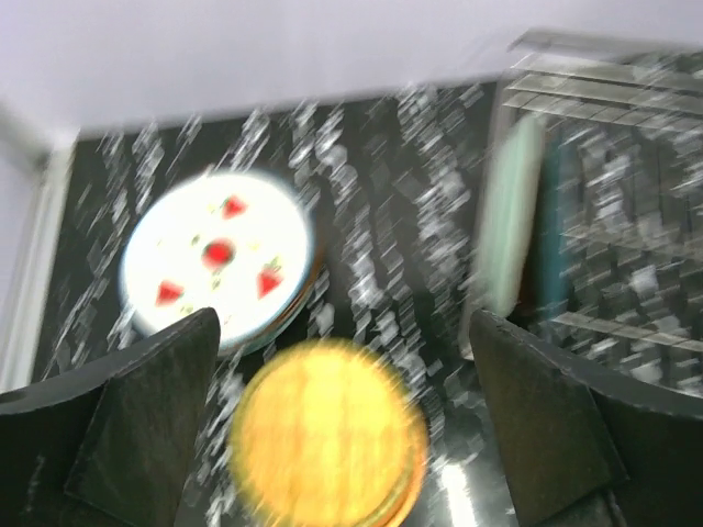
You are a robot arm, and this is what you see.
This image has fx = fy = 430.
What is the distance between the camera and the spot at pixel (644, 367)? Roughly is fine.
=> Around 0.45 m.
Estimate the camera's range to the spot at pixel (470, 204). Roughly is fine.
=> Around 0.55 m.
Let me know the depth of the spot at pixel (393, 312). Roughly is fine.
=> Around 0.49 m.
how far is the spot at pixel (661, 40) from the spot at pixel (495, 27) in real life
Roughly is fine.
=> Around 0.26 m.
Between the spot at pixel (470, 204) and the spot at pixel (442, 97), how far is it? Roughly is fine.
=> Around 0.19 m.
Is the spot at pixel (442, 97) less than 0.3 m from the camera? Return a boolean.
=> False
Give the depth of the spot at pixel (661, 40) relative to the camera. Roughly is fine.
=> Around 0.61 m.
